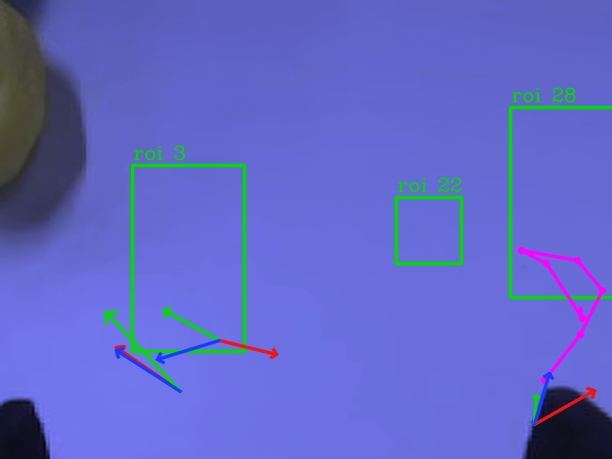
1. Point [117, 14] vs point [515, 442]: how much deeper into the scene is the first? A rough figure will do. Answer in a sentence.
Compared with point [515, 442], point [117, 14] is farther from the lens by 9 cm.
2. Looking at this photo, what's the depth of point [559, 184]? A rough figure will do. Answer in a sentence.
Point [559, 184] appears at a camera distance of 34 cm.
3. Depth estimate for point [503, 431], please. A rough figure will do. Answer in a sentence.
The distance from the camera to point [503, 431] is 31 cm.
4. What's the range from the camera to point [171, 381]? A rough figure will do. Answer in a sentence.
As far as I can tell, point [171, 381] is 33 cm from the camera.
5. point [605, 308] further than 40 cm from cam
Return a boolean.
false
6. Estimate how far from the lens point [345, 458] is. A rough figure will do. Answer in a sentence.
In camera coordinates, point [345, 458] has a depth of 31 cm.
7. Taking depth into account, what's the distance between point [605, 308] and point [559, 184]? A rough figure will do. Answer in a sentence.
Measured point to point, point [605, 308] and point [559, 184] are 5 cm apart.
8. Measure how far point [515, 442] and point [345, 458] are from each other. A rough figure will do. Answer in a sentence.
Point [515, 442] and point [345, 458] are 6 cm apart.
